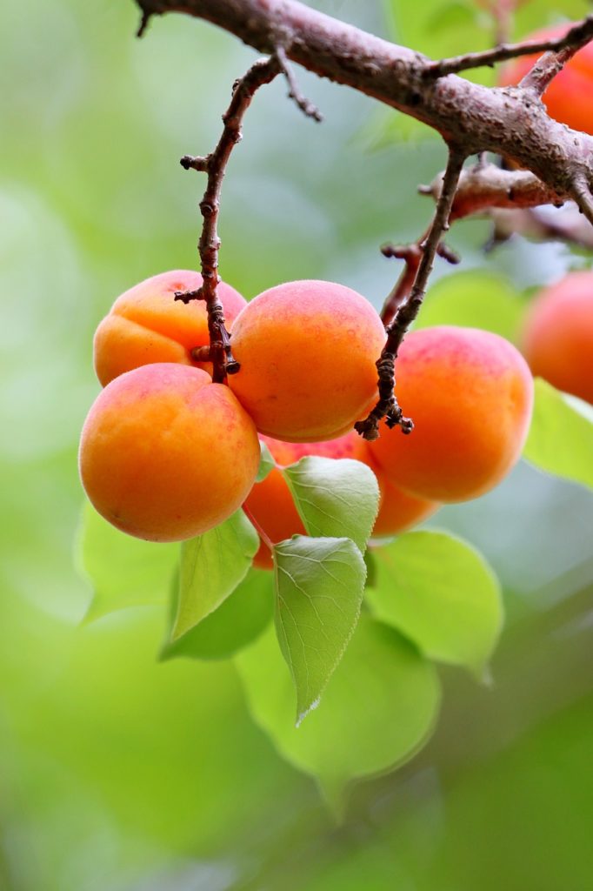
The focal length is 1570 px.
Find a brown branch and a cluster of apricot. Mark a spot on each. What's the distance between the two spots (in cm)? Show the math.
Brown branch: at (210, 217), depth: about 34.4 cm
Cluster of apricot: at (294, 410), depth: about 36.3 cm
Difference in the image plane: about 4.6 cm
Depth difference = 36.3 - 34.4 = 1.9 cm
Total distance = sqrt(difference in the image plane^2 + depth difference^2) = sqrt(4.6^2 + 1.9^2) = 5.0 cm
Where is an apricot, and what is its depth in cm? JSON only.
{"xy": [284, 509], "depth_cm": 42.3}
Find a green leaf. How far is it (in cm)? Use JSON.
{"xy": [349, 706], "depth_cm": 49.1}
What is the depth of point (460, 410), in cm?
41.7
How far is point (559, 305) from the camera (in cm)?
58.9
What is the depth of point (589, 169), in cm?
35.2
